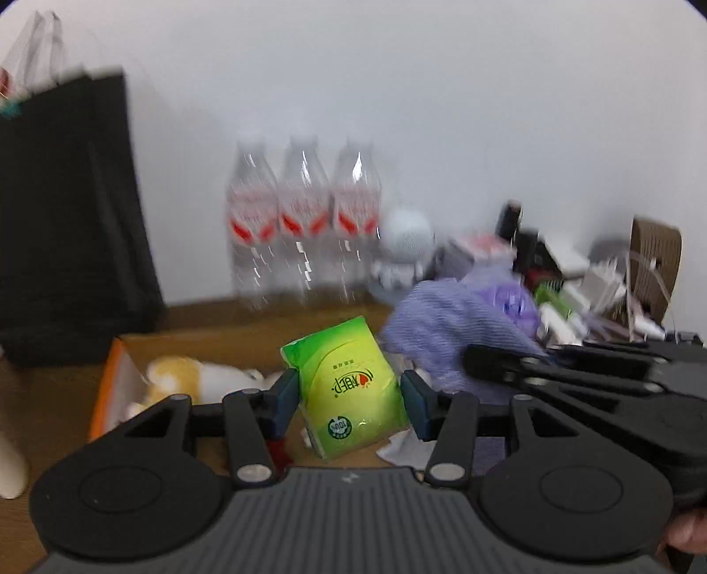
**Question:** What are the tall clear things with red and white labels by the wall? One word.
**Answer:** Bottles

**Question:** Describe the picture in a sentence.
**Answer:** A black gripper holds up a small green and orange packet in front of a cluttered tabletop with an open box of items, a dark bag and some clear containers against a white wall.

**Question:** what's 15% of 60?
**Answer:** It's 9

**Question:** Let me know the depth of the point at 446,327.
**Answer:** 17.0 cm

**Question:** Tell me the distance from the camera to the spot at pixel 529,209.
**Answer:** 55.0 cm

